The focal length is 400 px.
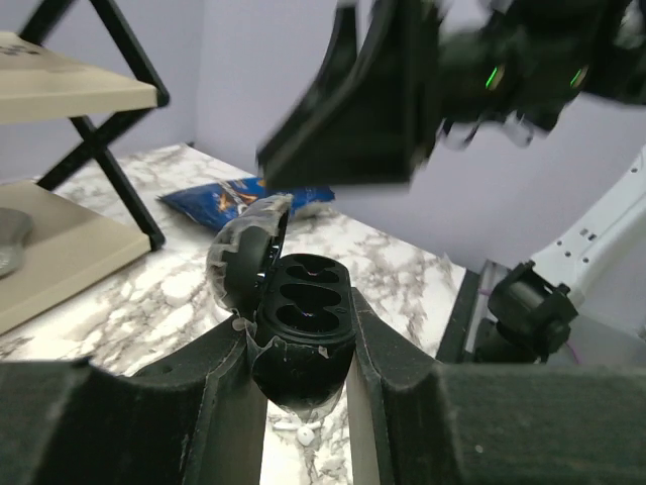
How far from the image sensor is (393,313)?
0.58 meters

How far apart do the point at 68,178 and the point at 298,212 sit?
0.36 metres

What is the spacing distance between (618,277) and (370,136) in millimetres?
681

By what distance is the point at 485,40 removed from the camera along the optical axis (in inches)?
8.66

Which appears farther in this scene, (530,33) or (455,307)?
(455,307)

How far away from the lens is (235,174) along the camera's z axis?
34.34 inches

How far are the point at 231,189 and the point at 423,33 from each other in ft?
1.90

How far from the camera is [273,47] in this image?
81.1 centimetres

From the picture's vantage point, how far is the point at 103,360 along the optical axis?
400 millimetres

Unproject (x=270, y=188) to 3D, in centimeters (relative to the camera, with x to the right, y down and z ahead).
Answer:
(-3.1, -3.2, 21.7)

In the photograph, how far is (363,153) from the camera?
0.21m

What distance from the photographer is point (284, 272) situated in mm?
117

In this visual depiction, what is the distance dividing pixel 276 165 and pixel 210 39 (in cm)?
80.6

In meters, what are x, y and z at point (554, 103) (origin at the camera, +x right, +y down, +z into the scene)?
(0.145, -0.091, 0.248)

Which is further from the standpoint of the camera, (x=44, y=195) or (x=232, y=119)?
(x=232, y=119)

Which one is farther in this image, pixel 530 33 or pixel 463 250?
pixel 463 250

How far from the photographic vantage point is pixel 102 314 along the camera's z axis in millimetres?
450

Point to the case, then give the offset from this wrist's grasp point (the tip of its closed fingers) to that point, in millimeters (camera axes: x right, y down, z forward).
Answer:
(299, 328), offset (0, 2, -48)
